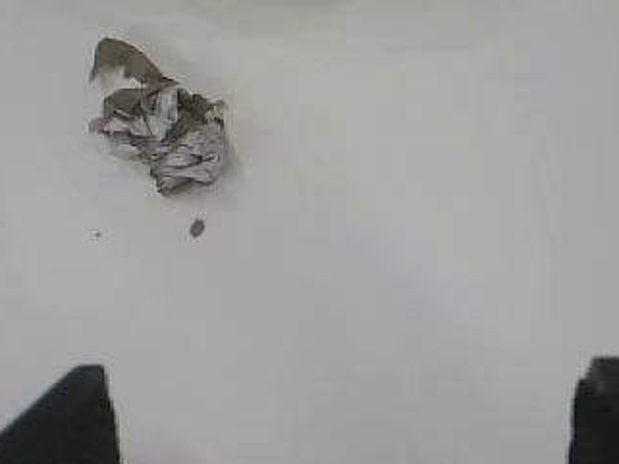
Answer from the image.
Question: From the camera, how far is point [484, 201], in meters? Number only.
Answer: 0.36

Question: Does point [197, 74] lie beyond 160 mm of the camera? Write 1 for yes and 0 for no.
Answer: 1

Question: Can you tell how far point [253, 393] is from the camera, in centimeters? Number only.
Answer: 35

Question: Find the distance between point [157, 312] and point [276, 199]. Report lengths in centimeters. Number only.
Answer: 6

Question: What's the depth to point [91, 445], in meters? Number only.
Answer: 0.11

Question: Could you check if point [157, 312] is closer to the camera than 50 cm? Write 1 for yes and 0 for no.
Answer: 1

